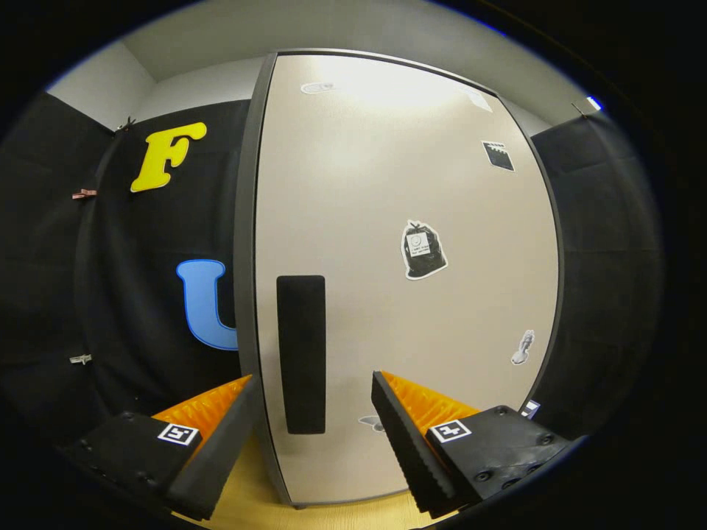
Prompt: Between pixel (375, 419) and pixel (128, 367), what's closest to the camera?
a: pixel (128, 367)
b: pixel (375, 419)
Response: b

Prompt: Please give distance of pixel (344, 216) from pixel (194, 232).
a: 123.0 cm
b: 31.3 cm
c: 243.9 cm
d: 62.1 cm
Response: d

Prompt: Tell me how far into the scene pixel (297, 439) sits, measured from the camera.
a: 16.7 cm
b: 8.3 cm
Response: a

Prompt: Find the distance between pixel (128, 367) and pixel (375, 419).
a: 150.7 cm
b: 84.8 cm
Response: b

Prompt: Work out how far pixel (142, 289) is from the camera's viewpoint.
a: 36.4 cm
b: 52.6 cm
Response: b

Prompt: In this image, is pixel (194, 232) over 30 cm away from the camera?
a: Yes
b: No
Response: a

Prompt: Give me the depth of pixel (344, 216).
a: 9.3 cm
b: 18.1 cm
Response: b

